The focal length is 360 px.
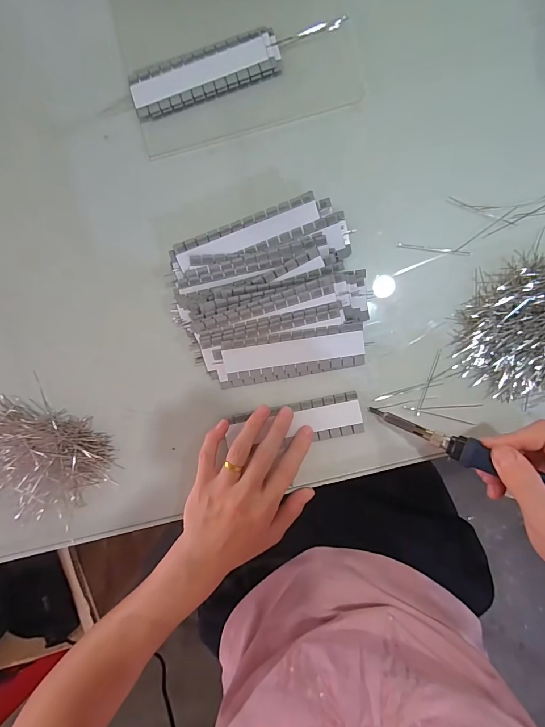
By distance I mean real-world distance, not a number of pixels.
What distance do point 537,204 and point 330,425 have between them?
263 millimetres

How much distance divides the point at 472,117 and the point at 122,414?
41.4cm

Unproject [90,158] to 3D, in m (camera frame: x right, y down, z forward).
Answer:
(-0.173, -0.194, 0.343)

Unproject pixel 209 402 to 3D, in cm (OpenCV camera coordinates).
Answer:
(-5.9, 3.7, 33.8)

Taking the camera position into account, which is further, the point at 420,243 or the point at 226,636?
the point at 226,636

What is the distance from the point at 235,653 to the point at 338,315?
380 millimetres

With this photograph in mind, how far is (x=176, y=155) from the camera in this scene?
1.102 feet

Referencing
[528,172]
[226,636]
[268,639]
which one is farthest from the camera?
[226,636]

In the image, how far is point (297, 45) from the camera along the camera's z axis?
323mm

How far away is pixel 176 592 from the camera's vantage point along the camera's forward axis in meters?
0.31

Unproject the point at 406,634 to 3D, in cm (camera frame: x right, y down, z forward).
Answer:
(12.1, 24.4, 32.5)

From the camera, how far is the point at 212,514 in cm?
31.0

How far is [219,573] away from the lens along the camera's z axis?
319 mm

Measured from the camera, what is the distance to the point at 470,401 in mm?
322

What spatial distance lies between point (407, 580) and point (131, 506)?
300 millimetres

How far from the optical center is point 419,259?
32.5 cm

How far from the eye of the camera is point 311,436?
324 mm

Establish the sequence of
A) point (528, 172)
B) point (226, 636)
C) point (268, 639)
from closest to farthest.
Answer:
1. point (528, 172)
2. point (268, 639)
3. point (226, 636)

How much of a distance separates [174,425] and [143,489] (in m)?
0.07

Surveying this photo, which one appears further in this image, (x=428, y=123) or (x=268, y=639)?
(x=268, y=639)

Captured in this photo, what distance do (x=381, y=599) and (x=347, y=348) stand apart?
0.813 ft

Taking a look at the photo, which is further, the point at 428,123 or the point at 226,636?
the point at 226,636

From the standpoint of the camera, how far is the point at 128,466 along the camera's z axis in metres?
0.34
